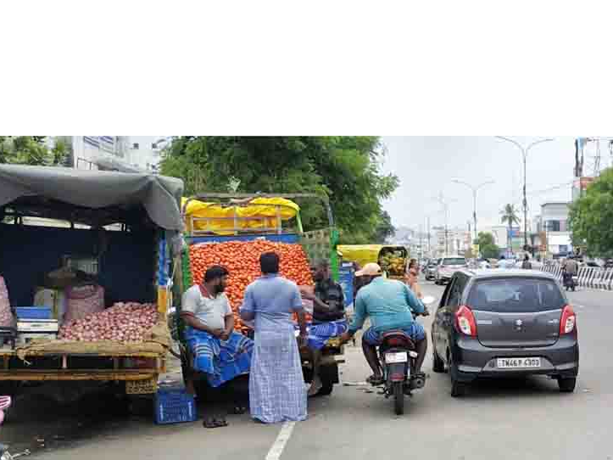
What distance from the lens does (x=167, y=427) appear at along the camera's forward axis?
8.97 meters

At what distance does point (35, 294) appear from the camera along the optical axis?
34.3 feet

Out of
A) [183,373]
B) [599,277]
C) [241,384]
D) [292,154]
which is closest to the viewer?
[183,373]

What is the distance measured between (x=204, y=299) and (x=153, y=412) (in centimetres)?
168

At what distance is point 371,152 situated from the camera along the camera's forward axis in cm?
3398

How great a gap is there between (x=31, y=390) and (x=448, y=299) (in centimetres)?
545

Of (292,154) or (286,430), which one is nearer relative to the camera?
(286,430)

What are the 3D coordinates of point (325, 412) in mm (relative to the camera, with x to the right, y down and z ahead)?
(206, 2019, 9538)

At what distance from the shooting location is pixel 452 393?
33.7ft

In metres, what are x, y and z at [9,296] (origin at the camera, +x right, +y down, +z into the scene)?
(-3.84, 0.86, 11.21)

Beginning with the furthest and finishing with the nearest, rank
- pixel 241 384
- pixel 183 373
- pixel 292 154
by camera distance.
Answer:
pixel 292 154
pixel 241 384
pixel 183 373

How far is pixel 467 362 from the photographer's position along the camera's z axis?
32.4 feet

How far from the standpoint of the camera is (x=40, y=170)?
26.8 ft

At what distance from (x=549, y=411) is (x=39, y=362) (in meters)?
5.24

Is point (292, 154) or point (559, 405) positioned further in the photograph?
point (292, 154)

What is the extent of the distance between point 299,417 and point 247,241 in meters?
3.83

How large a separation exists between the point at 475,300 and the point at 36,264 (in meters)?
5.81

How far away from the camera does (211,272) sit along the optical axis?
9234mm

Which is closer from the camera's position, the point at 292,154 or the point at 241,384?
the point at 241,384

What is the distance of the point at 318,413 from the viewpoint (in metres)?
9.49

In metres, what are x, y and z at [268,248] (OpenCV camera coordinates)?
(-0.53, 0.25, 12.04)

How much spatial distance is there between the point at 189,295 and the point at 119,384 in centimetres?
192

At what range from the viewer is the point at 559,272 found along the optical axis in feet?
173
